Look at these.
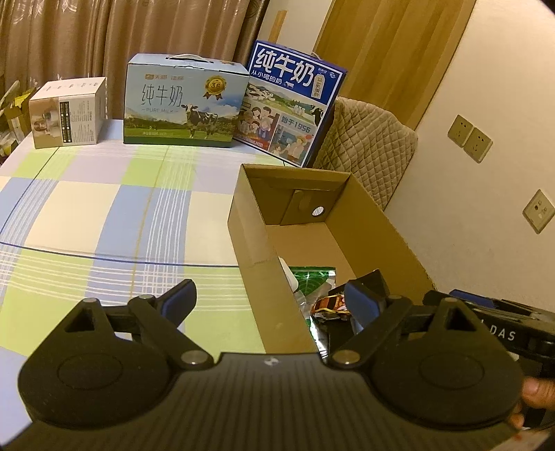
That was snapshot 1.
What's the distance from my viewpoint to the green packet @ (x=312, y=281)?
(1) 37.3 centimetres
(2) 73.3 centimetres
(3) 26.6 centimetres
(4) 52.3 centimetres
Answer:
(1) 37.3 centimetres
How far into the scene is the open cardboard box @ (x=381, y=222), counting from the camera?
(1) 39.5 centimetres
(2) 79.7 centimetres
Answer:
(1) 39.5 centimetres
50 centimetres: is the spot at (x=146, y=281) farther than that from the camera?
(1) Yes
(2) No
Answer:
(2) No
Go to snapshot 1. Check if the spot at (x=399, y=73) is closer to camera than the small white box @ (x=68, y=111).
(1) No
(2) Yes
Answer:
(1) No
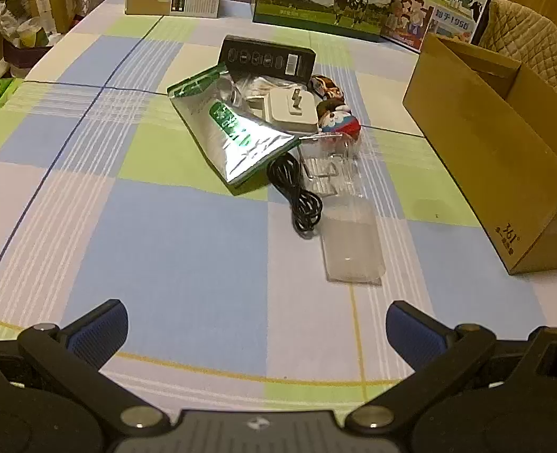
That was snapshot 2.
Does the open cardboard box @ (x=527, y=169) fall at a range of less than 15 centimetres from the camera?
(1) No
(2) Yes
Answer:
(1) No
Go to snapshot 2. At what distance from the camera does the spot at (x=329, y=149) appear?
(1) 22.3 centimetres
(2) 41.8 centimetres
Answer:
(2) 41.8 centimetres
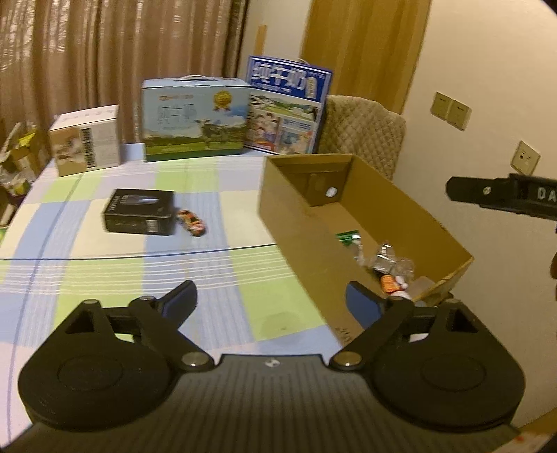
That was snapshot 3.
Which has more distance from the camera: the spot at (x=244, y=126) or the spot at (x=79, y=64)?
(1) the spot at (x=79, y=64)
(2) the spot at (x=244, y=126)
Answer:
(1) the spot at (x=79, y=64)
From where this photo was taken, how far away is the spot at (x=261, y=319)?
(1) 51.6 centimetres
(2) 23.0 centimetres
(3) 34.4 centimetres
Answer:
(3) 34.4 centimetres
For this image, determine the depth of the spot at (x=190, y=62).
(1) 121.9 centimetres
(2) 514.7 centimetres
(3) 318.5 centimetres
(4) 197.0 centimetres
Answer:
(1) 121.9 centimetres
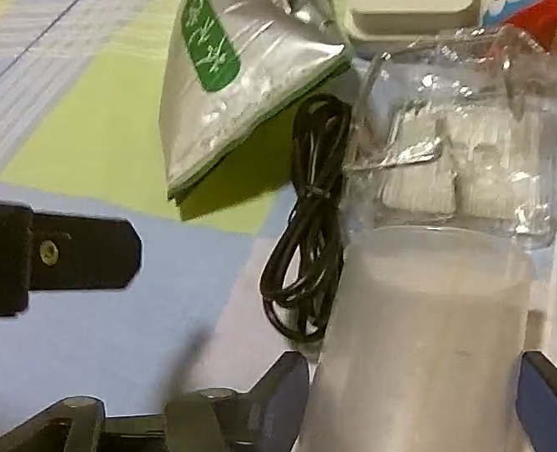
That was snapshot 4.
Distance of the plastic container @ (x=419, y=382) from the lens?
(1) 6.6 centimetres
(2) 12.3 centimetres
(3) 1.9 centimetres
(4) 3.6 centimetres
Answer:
(2) 12.3 centimetres
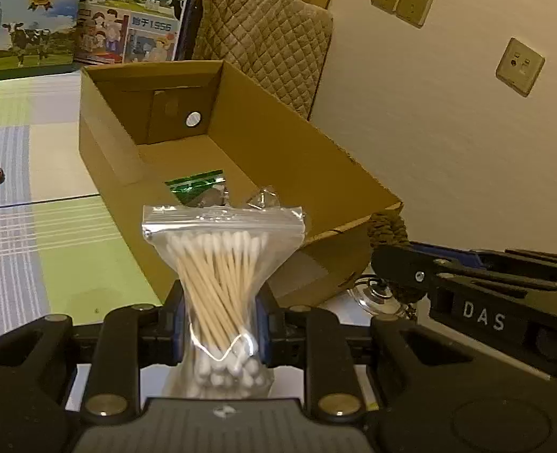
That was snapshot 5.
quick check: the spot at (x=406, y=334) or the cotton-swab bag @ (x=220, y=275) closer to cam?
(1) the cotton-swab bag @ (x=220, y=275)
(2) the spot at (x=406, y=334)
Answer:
(2) the spot at (x=406, y=334)
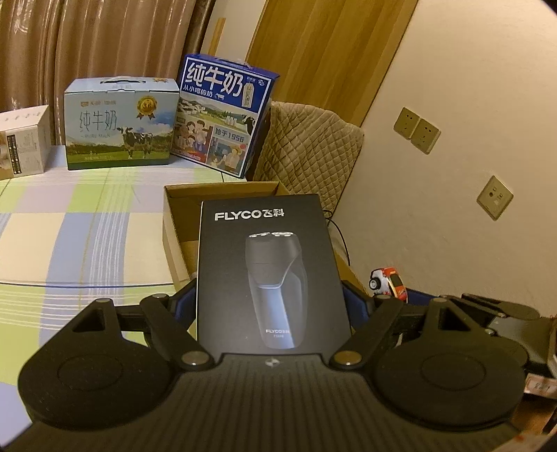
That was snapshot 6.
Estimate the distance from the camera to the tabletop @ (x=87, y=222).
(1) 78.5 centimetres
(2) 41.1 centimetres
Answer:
(2) 41.1 centimetres
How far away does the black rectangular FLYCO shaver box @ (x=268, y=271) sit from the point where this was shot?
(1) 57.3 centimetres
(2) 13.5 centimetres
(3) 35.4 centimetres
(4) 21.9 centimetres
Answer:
(2) 13.5 centimetres
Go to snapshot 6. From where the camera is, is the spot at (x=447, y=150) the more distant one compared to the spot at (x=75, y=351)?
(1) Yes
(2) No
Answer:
(1) Yes
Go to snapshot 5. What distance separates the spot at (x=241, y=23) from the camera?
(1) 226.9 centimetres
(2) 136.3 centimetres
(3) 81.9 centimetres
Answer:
(3) 81.9 centimetres
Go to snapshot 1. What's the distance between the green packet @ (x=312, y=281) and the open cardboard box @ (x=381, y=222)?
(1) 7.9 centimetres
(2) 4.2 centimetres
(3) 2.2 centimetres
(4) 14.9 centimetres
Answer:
(4) 14.9 centimetres
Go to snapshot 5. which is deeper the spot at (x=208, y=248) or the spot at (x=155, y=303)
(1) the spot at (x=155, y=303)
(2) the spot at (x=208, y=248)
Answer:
(1) the spot at (x=155, y=303)
